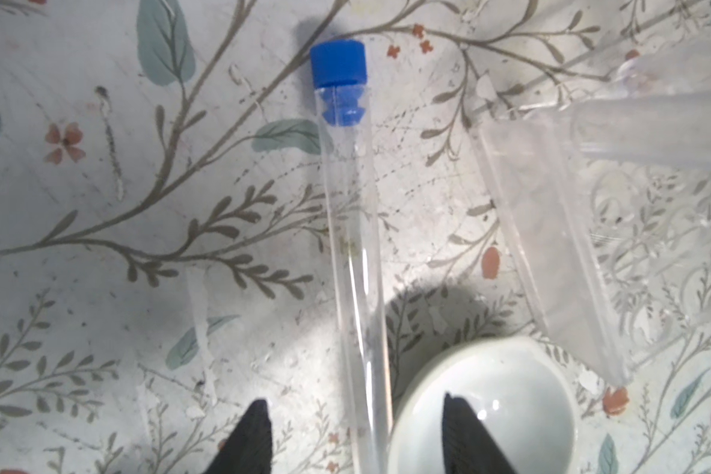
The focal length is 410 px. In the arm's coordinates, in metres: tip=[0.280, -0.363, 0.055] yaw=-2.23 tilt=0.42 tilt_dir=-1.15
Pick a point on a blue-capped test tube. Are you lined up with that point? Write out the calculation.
Blue-capped test tube: pixel (337, 59)
Spot straight below the gripper: (327, 347)
Gap right in the picture ~ 0.001 m
Gap up in the picture ~ 0.082 m
Picture right, in the arm's axes = (cos(yaw), sin(yaw)) = (cos(-2.23), sin(-2.23)) = (-0.612, -0.790)
Picture up, in the arm's axes = (-sin(yaw), cos(yaw)) = (0.790, -0.612)
Move = gap right * picture right + gap up * picture up = 0.001 * (-0.612, -0.790) + 0.082 * (0.790, -0.612) = (0.064, -0.051) m
Goal = tip + move = (0.280, -0.363) + (0.064, -0.051) = (0.344, -0.414) m
Length of the move = sqrt(0.064**2 + (-0.051)**2) = 0.082 m
Lined up (within 0.02 m)? 0.082 >= 0.02, so no
